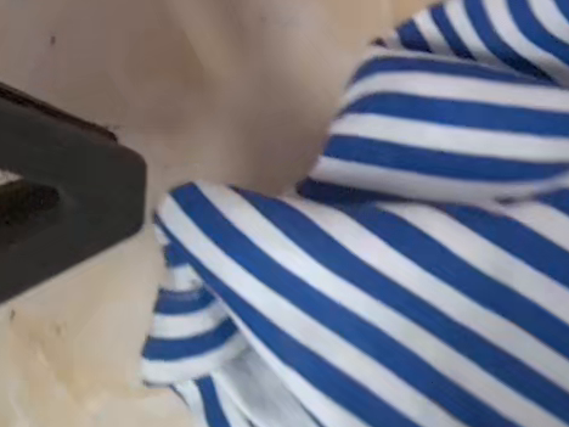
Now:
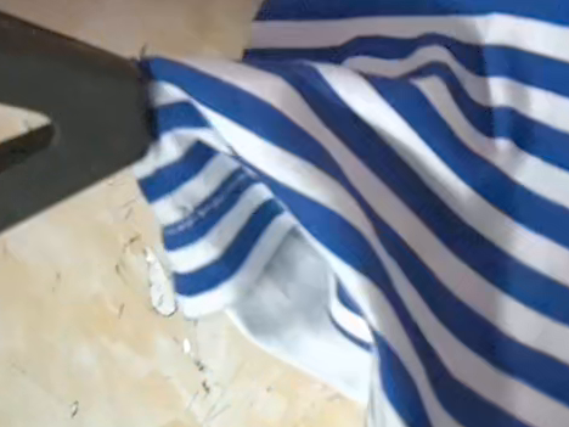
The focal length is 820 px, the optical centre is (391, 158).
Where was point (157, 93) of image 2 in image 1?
moved
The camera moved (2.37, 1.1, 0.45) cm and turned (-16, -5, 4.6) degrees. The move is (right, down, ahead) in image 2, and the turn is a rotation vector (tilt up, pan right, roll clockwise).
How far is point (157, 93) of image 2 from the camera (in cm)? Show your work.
Same point in image 1: it moved, so can't triangulate
Depth by eye ≈ 13.9 cm
